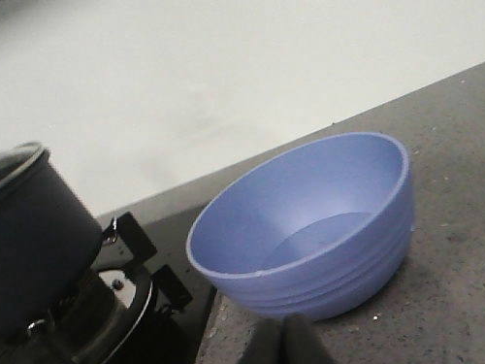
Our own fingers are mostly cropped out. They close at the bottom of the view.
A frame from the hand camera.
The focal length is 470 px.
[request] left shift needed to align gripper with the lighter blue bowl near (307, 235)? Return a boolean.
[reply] false
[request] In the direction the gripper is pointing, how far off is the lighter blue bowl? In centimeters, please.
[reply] 23.7 cm
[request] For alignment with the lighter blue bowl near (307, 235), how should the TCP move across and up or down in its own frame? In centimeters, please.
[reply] 2.0 cm to the right, 6.6 cm down
